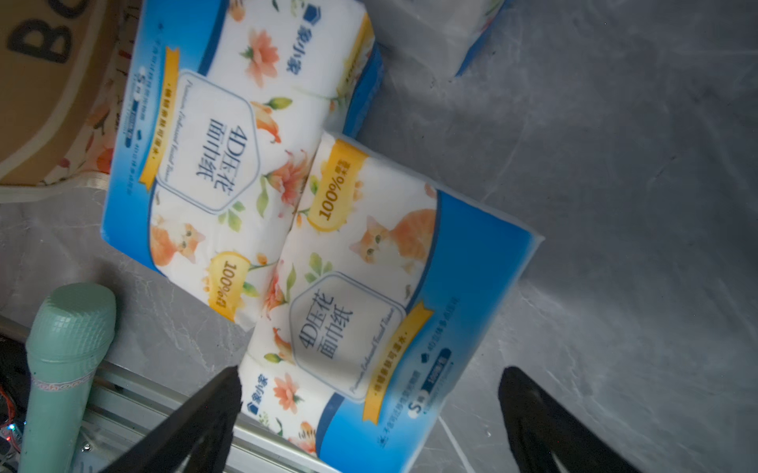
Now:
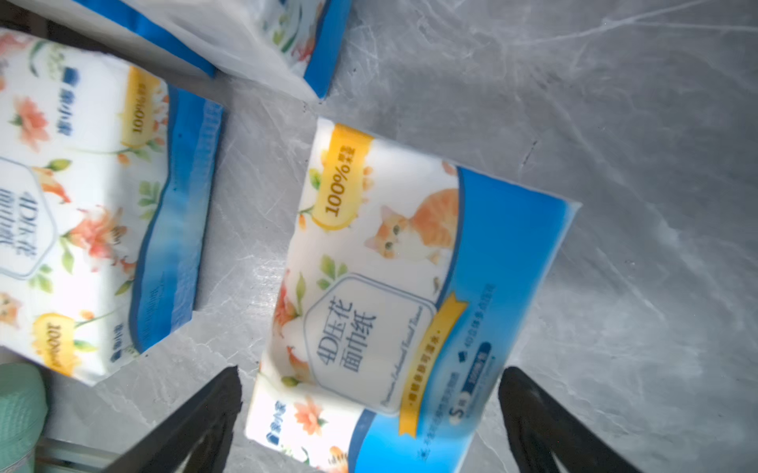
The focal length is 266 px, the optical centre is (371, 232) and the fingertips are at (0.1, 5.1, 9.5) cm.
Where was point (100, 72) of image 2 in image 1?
[341, 14]
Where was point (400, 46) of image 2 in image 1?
[548, 36]
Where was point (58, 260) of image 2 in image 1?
[253, 199]
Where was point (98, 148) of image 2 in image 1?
[319, 91]
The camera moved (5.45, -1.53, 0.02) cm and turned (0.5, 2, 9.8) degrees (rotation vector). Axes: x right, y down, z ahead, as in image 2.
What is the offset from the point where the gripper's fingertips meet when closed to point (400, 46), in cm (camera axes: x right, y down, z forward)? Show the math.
In image 1: (548, 36)
Lens distortion: small
Without the rotation = (548, 36) rotated by (-0.5, -2, -9.8) degrees = (499, 18)
Shift in x = 499 - 400 = 99 px
Pixels from centre = 499 - 371 = 128 px
Depth = (focal length · move right - pixels from centre · move ahead) / shift = (266 · 5.45 - 128 · 0.02) / 99 = (1449.7 - 2.56) / 99 = 1447.14 / 99 = 14.6 cm
Right of the camera ≈ 1.6 cm
Down from the camera ≈ -9.5 cm
From the fingertips = (right, down, depth) - fingertips = (1.6, -9.5, 14.6) - (0.1, 5.1, 9.5) = (1.5, -14.6, 5.1) cm
Would the fingertips close on that exact spot? no
